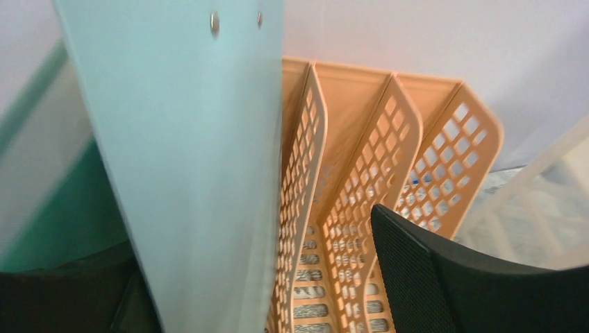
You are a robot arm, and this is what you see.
### Which of these is closer to the viewer: the point at (378,271) or the point at (467,270)?
The point at (467,270)

### Out of the point at (421,125) and the point at (45,275), which is closer in?
The point at (45,275)

### At what distance from the camera does the point at (308,177) appear, in m?
Roughly 0.26 m

### Who's farther from the camera here, the point at (536,250) or the point at (453,289)?
The point at (536,250)

### Using depth, how far is the point at (378,271) from the point at (308,177), in m?
Roughly 0.25 m

